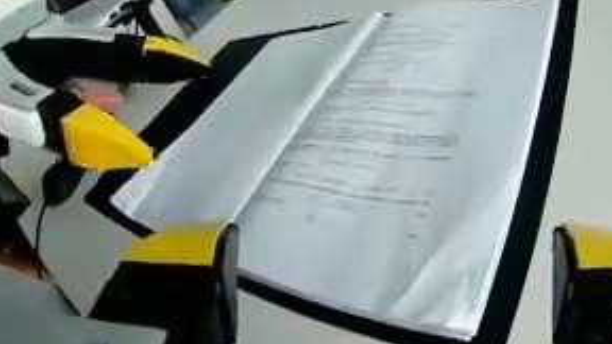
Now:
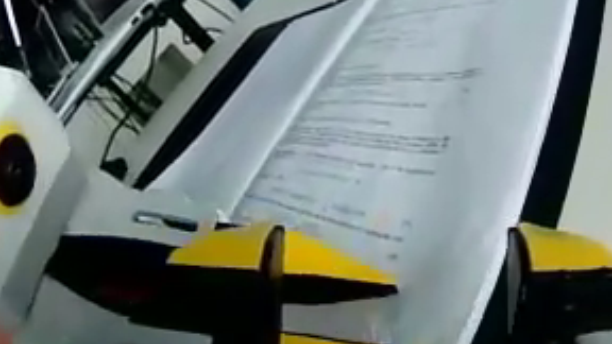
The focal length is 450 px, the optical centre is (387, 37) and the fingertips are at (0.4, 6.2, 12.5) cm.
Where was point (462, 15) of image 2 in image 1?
[457, 50]
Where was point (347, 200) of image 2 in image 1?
[376, 183]
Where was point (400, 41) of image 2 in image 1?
[403, 63]
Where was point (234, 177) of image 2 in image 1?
[250, 165]
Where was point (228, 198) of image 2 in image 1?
[248, 181]
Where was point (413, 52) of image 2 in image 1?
[417, 73]
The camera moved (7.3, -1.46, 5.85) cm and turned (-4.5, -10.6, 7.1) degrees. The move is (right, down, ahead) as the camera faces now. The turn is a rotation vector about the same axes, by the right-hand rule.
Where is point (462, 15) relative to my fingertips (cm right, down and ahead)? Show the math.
Same point in image 1: (457, 50)
Lens distortion: small
Without the rotation = (457, 50) rotated by (4.5, 10.6, -7.1) degrees = (545, 0)
Parallax in x = 545 - 462 = 83 px
Pixels from centre = 545 - 387 = 158 px
Depth = (focal length · move right - pixels from centre · move ahead) / parallax = (450 · 7.3 - 158 · 5.85) / 83 = (3285 - 924.3) / 83 = 2360.7 / 83 = 28.4 cm
Right of the camera = (x - centre x) · depth / focal length = (462 - 387) · 28.4 / 450 = 4.7 cm
Down from the camera = (y - centre y) · depth / focal length = (15 - 37) · 28.4 / 450 = -1.4 cm
From the fingertips = (right, down, depth) - fingertips = (4.7, -1.4, 28.4) - (0.4, 6.2, 12.5) = (4.3, -7.6, 15.9) cm
Between the fingers? no
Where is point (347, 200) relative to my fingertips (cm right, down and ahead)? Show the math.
Same point in image 1: (376, 183)
Lens distortion: small
Without the rotation = (376, 183) rotated by (4.5, 10.6, -7.1) degrees = (475, 142)
Parallax in x = 475 - 347 = 128 px
Pixels from centre = 475 - 387 = 88 px
Depth = (focal length · move right - pixels from centre · move ahead) / parallax = (450 · 7.3 - 88 · 5.85) / 128 = (3285 - 514.8) / 128 = 2770.2 / 128 = 21.6 cm
Right of the camera ≈ -2.0 cm
Down from the camera ≈ 8.2 cm
From the fingertips = (right, down, depth) - fingertips = (-2.0, 8.2, 21.6) - (0.4, 6.2, 12.5) = (-2.4, 2.0, 9.1) cm
Between the fingers? no
